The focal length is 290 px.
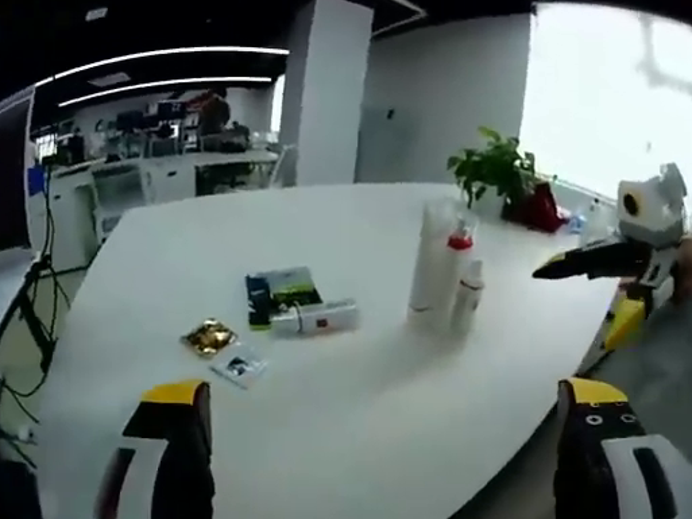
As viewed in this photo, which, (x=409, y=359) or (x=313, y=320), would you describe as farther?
(x=313, y=320)

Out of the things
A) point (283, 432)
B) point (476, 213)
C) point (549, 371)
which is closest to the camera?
point (283, 432)

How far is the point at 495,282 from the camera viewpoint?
54.2cm

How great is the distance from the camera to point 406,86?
3.05 m

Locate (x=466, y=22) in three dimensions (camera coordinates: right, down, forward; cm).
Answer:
(120.1, -262.1, 211.5)

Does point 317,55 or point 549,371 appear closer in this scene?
point 549,371

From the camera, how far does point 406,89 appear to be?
10.052 ft

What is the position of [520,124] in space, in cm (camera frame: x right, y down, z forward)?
(156.4, -125.9, 206.3)

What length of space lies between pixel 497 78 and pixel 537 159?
0.93 meters

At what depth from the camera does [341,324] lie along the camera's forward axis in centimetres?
40.3

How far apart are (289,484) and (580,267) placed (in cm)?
36.8

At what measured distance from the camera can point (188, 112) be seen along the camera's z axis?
3.90 m

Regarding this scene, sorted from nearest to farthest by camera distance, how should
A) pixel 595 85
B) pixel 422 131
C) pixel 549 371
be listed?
1. pixel 549 371
2. pixel 595 85
3. pixel 422 131

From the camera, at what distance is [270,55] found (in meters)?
4.66

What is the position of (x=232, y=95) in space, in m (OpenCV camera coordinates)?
(-2.441, -3.307, 4.846)

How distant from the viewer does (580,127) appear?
158.1 centimetres

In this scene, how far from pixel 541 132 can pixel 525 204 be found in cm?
162.9

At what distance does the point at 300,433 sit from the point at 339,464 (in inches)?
1.98

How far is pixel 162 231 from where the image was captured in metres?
0.69

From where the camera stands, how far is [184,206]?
2.962 feet

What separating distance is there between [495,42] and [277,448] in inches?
129.47

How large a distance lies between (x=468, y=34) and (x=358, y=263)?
3.15 metres

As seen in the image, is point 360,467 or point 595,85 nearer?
point 360,467
